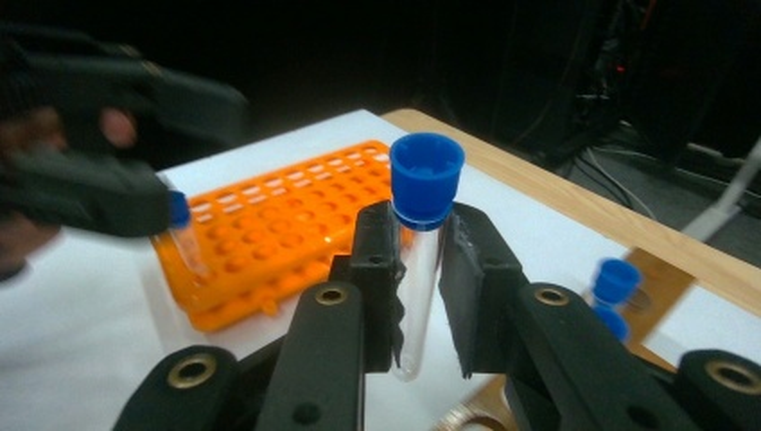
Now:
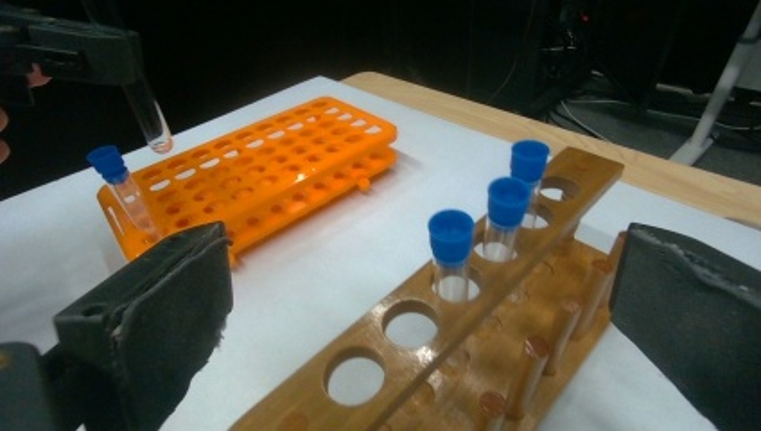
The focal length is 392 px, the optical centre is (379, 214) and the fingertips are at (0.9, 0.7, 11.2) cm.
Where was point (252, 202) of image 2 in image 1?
[300, 252]
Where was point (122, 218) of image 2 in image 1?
[171, 252]
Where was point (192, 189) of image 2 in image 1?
[241, 228]
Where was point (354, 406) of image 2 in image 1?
out of view
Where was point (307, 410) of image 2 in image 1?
out of view
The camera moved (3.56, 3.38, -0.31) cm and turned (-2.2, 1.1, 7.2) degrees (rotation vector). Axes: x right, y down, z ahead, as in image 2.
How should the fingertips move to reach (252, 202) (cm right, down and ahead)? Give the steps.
Same point in image 1: (300, 252)
Lens distortion: small
With the camera's turn undone = (300, 252) rotated by (2.2, -1.1, -7.2) degrees = (297, 247)
Disparity in x = 297 - 252 = 45 px
Pixels from centre = 297 - 379 = -82 px
Depth = (focal length × move right - pixels from centre × move ahead) / disparity = (392 × 3.56 - (-82) × (-0.31)) / 45 = (1395.52 - 25.42) / 45 = 1370.1 / 45 = 30.4 cm
Right of the camera = (x - centre x) × depth / focal length = (252 - 379) × 30.4 / 392 = -9.8 cm
Down from the camera = (y - centre y) × depth / focal length = (202 - 214) × 30.4 / 392 = -0.9 cm
From the fingertips = (right, down, depth) - fingertips = (-9.8, -0.9, 30.4) - (0.9, 0.7, 11.2) = (-10.7, -1.6, 19.2) cm
Is that point where the fingertips would close? no
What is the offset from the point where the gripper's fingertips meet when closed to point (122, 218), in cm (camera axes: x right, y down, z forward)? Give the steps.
Same point in image 1: (171, 252)
Lens distortion: small
With the camera's turn undone = (171, 252) rotated by (2.2, -1.1, -7.2) degrees = (168, 264)
Disparity in x = 168 - 122 = 46 px
Pixels from centre = 168 - 379 = -211 px
Depth = (focal length × move right - pixels from centre × move ahead) / disparity = (392 × 3.56 - (-211) × (-0.31)) / 46 = (1395.52 - 65.41) / 46 = 1330.11 / 46 = 28.9 cm
Right of the camera ≈ -19.1 cm
Down from the camera ≈ 0.2 cm
From the fingertips = (right, down, depth) - fingertips = (-19.1, 0.2, 28.9) - (0.9, 0.7, 11.2) = (-20.0, -0.5, 17.7) cm
Is that point where the fingertips would close? no
